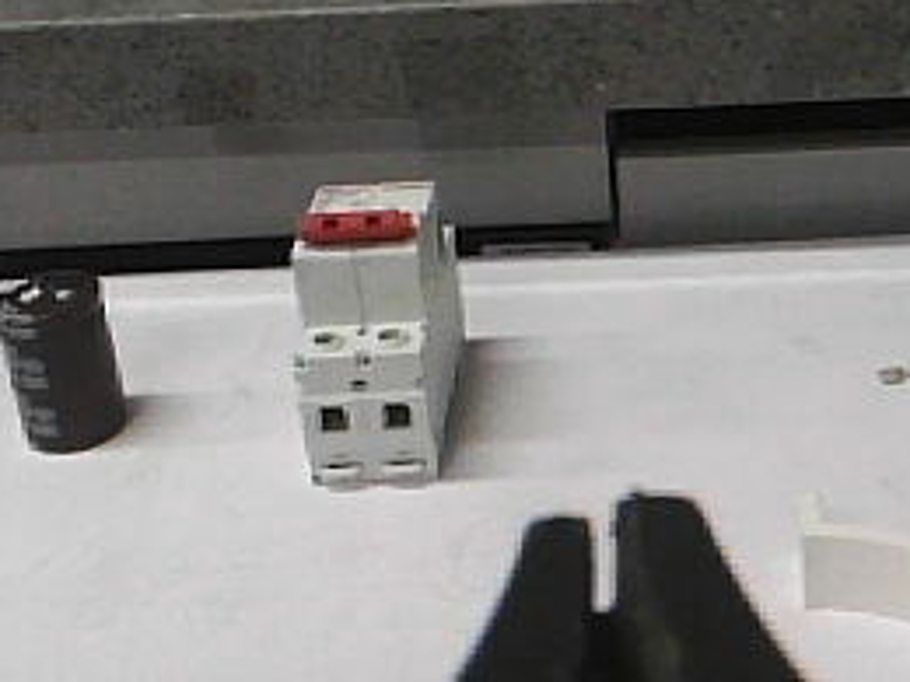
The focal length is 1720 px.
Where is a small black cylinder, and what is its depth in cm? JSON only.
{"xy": [54, 323], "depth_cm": 48.6}
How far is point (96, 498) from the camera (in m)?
0.481
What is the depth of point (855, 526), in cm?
41.2
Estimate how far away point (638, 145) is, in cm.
59.4
